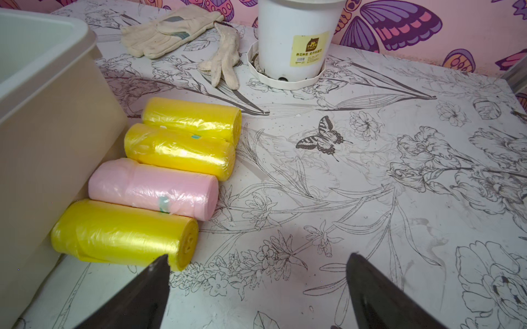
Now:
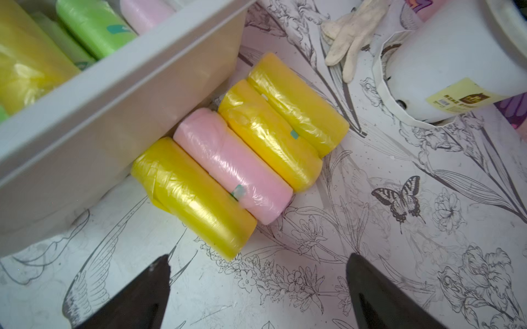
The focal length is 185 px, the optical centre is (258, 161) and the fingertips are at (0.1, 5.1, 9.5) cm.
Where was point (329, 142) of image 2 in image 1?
[226, 126]
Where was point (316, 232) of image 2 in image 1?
[265, 203]
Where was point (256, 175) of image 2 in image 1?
[173, 181]
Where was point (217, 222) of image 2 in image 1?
[149, 239]
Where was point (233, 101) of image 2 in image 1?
[131, 141]
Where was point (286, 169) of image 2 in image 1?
[198, 164]
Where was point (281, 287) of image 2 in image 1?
[255, 270]
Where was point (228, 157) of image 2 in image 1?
[141, 182]
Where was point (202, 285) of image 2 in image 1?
[172, 319]
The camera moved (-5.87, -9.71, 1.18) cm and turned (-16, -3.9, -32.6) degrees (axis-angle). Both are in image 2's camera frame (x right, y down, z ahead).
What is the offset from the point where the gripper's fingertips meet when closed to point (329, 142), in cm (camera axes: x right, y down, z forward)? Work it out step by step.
Match in image 1: (226, 126)
Lens distortion: small
With the camera's turn undone = (226, 126) rotated by (16, 3.9, 32.6) degrees = (277, 61)
Disparity in y = 61 − 142 = -81 px
Pixels from centre = 61 − 161 = -100 px
Depth = (focal length × move down − pixels from centre × move ahead) ÷ disparity = (185 × (-9.71) − (-100) × 1.18) ÷ (-81) = (-1796.35 − (-118)) ÷ (-81) = -1678.35 ÷ (-81) = 20.7 cm
Right of the camera = (x − centre x) × depth ÷ focal length = (329 − 258) × 20.7 ÷ 185 = 7.9 cm
Down from the camera = (y − centre y) × depth ÷ focal length = (142 − 161) × 20.7 ÷ 185 = -2.1 cm
Offset = (right, down, depth) − fingertips = (7.9, -2.1, 20.7) − (0.1, 5.1, 9.5) = (7.8, -7.2, 11.2) cm
Between the fingers? no
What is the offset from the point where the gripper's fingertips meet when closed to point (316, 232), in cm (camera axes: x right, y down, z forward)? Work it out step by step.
Match in image 1: (265, 203)
Lens distortion: small
With the camera's turn undone = (265, 203) rotated by (16, 3.9, 32.6) degrees = (268, 154)
Disparity in y = 154 − 232 = -78 px
Pixels from centre = 154 − 161 = -7 px
Depth = (focal length × move down − pixels from centre × move ahead) ÷ disparity = (185 × (-9.71) − (-7) × 1.18) ÷ (-78) = (-1796.35 − (-8.26)) ÷ (-78) = -1788.09 ÷ (-78) = 22.9 cm
Right of the camera ≈ 7.2 cm
Down from the camera ≈ 8.2 cm
Offset = (right, down, depth) − fingertips = (7.2, 8.2, 22.9) − (0.1, 5.1, 9.5) = (7.1, 3.1, 13.4) cm
Between the fingers? no
